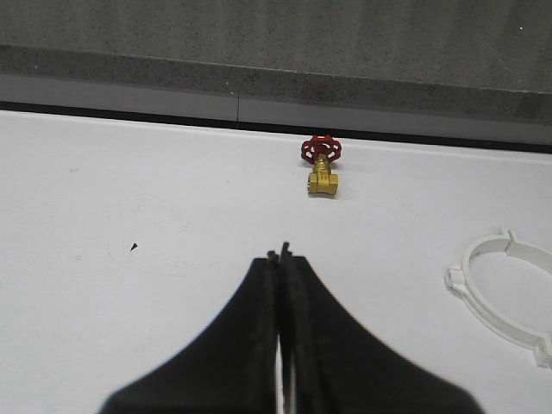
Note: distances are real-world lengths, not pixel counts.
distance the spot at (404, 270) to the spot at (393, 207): 4 inches.
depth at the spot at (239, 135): 23 inches.
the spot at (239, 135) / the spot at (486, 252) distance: 13 inches.
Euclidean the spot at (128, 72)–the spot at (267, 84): 7 inches.
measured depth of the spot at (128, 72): 22 inches.
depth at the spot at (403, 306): 16 inches.
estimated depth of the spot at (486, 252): 18 inches.
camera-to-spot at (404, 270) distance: 17 inches.
